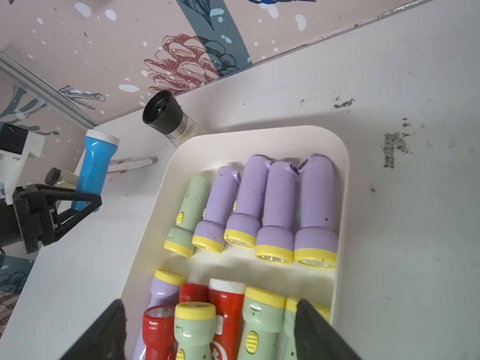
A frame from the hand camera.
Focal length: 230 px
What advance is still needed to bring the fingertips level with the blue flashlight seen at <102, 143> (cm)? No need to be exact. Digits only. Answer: 27
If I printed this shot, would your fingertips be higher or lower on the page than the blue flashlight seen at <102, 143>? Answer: lower
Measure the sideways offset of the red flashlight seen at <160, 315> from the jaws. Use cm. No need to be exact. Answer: 6 left
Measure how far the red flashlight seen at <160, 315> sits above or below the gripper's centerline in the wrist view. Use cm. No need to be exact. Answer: 18 down
